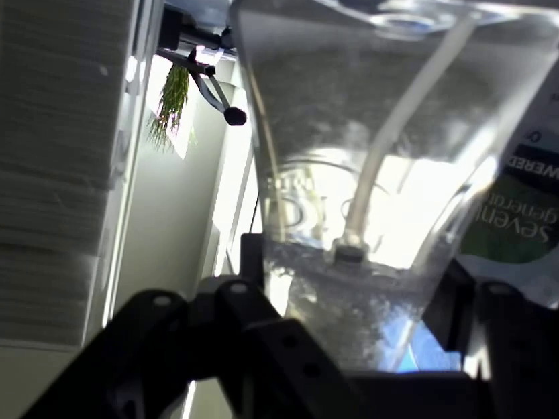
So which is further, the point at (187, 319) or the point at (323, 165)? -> That's the point at (323, 165).
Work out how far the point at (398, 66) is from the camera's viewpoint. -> That's 13.2 cm.
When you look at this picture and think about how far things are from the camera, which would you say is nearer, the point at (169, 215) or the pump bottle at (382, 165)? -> The closer one is the pump bottle at (382, 165).
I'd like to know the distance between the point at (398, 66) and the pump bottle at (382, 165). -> Around 2.7 cm, point to point.
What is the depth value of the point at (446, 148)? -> Depth: 14.0 cm.
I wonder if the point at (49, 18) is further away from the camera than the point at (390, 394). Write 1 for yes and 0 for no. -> 1
